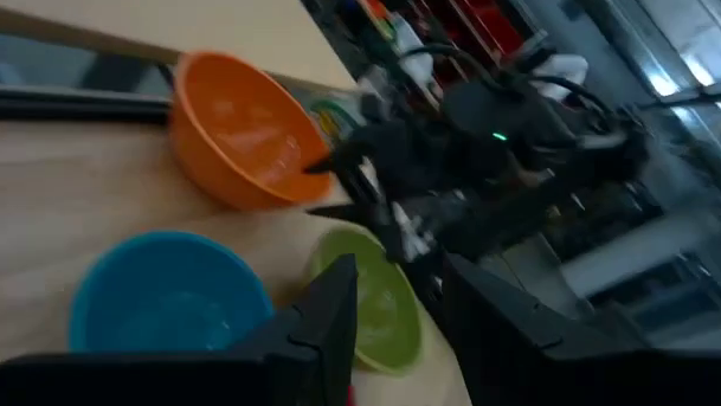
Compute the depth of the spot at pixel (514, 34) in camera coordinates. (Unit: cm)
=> 334.6
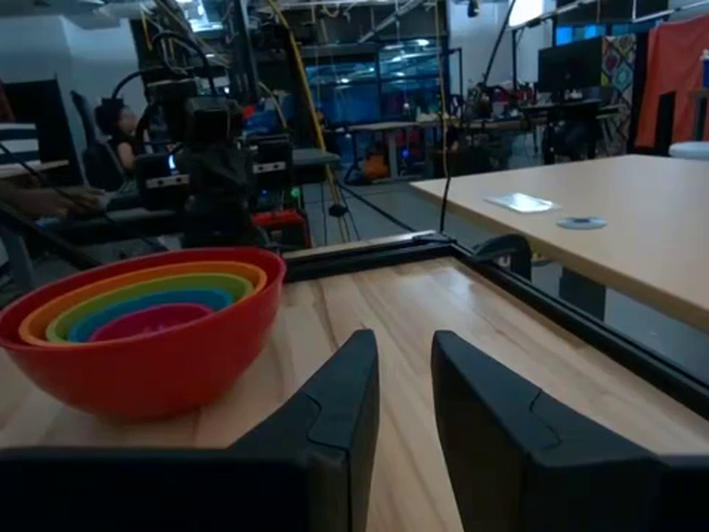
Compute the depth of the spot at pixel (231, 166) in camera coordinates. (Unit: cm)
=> 57.0
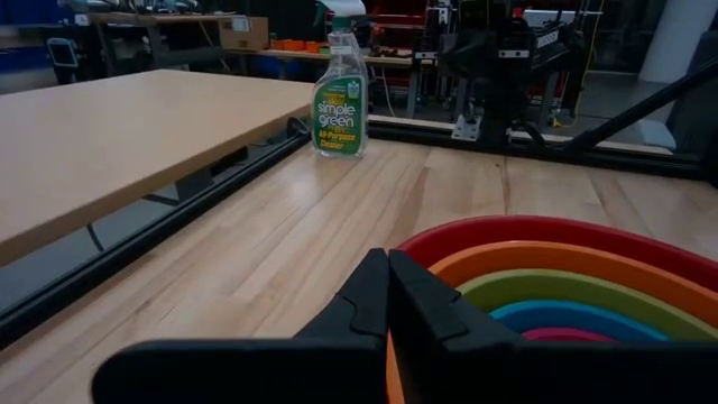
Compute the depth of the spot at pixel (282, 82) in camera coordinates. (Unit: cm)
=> 110.8
